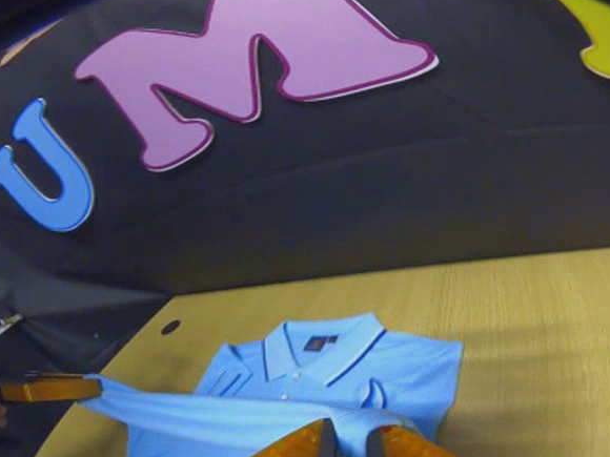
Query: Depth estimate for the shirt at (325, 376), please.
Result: 34.4 centimetres
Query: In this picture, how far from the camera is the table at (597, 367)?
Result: 18.6 centimetres
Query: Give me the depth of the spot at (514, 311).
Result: 32.4 centimetres
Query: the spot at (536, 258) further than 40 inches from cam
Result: No
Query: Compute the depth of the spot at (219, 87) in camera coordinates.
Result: 28.2 centimetres
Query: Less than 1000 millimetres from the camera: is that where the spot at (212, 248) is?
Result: Yes
